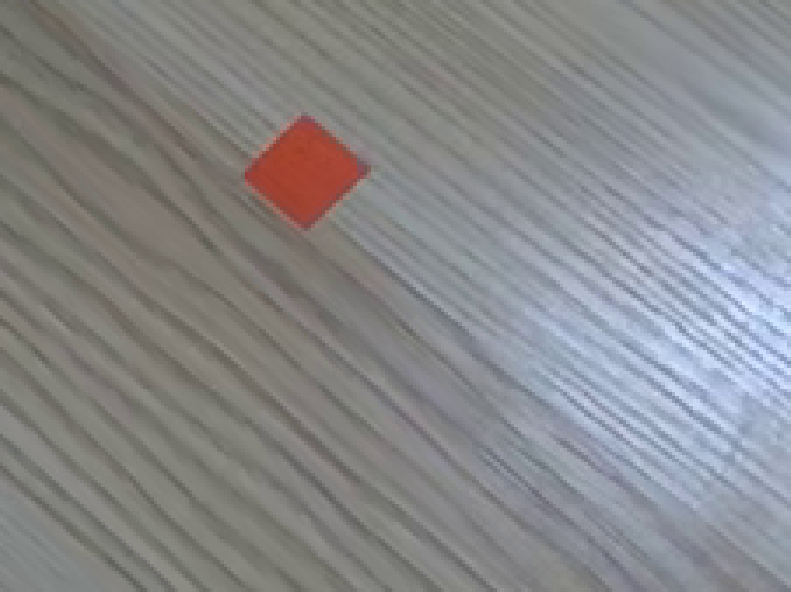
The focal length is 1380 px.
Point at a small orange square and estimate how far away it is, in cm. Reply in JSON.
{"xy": [302, 169], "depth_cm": 30.5}
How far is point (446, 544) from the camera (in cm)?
27.9
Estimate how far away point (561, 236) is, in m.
0.309
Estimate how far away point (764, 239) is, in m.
0.317
